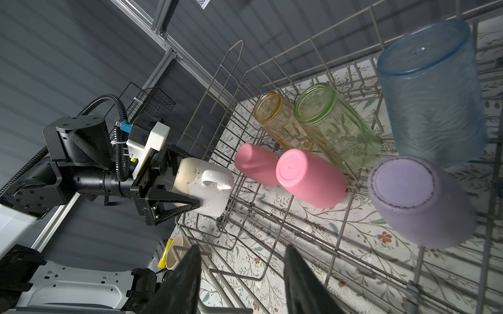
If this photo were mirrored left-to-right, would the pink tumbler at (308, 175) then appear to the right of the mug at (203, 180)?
no

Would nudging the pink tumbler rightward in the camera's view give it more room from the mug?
yes

